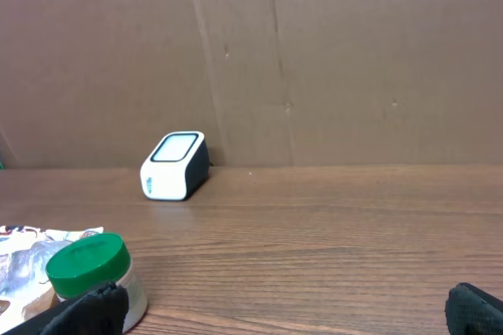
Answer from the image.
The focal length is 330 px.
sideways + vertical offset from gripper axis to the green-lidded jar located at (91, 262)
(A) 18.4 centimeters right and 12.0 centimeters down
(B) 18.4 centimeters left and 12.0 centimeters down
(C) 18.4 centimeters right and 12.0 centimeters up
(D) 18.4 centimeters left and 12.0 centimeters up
B
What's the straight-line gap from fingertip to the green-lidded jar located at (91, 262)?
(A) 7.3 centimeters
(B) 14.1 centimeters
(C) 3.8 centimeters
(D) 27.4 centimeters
D
